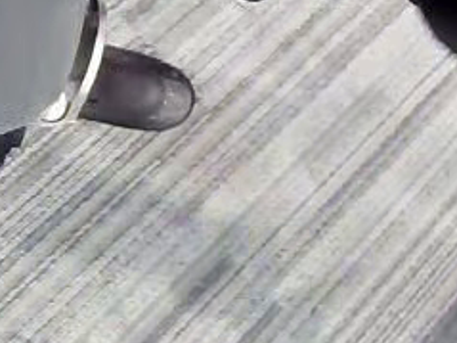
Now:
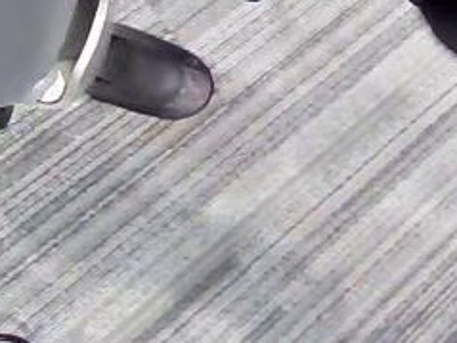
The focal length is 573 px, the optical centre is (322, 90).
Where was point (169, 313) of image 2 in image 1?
[169, 317]
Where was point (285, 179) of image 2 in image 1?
[272, 179]
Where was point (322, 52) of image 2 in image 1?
[297, 54]
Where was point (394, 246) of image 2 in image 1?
[382, 235]
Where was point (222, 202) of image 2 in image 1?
[212, 206]
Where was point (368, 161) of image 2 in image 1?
[349, 156]
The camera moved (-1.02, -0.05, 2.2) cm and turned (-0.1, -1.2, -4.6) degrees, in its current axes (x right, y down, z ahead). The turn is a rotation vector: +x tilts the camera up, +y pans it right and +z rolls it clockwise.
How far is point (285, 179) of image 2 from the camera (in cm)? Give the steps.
Match in image 1: (272, 179)
Lens distortion: small
Without the rotation = (272, 179) rotated by (0.1, 1.2, 4.6) degrees = (277, 174)
Disparity in x = 277 - 285 = -8 px, too small to triangulate
Estimated depth ≈ 53.4 cm
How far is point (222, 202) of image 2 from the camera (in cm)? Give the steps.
Match in image 1: (212, 206)
Lens distortion: small
Without the rotation = (212, 206) rotated by (0.1, 1.2, 4.6) degrees = (216, 196)
Disparity in x = 216 - 222 = -6 px, too small to triangulate
Estimated depth ≈ 51.8 cm
